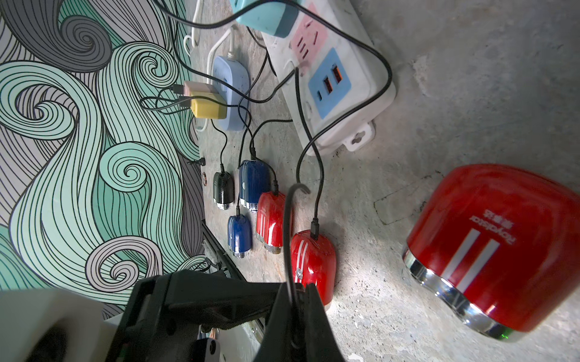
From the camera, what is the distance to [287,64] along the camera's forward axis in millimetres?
183

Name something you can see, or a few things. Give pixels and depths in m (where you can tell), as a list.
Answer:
- corded red shaver [313, 260]: 0.185 m
- power strip [339, 78]: 0.139 m
- loose red shaver [489, 250]: 0.085 m
- thin black cable [287, 231]

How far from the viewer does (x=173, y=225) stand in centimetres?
67.4

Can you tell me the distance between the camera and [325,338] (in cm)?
6.4

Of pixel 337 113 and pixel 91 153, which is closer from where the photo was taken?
pixel 337 113

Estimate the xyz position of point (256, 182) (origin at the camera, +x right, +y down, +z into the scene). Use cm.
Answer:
(-5.2, 0.5, 28.1)

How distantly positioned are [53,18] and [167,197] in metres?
0.458

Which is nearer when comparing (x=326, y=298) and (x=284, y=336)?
(x=284, y=336)

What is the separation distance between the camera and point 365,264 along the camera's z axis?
172 mm

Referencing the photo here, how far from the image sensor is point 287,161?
0.804 feet

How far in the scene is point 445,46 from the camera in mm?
115

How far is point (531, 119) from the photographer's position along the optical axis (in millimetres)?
93

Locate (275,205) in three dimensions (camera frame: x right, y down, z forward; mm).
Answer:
(-23, 30, 245)

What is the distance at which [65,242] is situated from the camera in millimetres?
534

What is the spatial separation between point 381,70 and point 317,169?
0.325 feet

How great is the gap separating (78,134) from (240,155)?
494 millimetres

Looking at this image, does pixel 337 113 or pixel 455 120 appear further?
pixel 337 113

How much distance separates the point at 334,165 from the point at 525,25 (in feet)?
0.425
